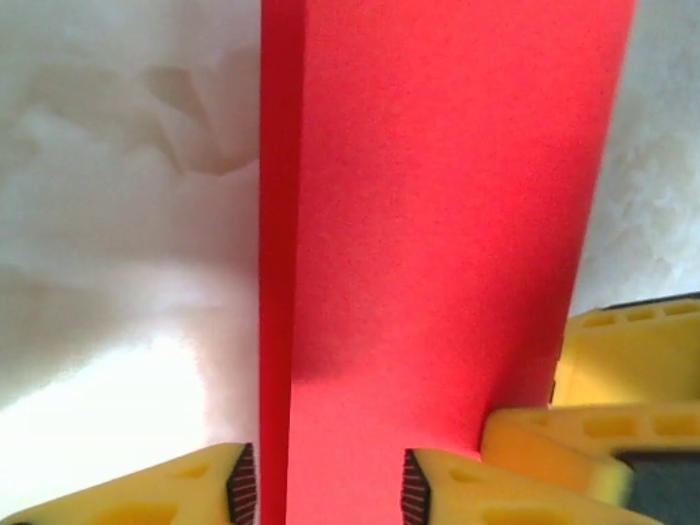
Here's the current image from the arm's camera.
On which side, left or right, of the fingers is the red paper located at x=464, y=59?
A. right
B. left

A

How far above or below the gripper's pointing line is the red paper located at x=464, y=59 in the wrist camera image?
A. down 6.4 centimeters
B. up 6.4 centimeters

B

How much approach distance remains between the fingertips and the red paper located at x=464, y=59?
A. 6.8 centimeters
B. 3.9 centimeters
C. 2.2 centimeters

B

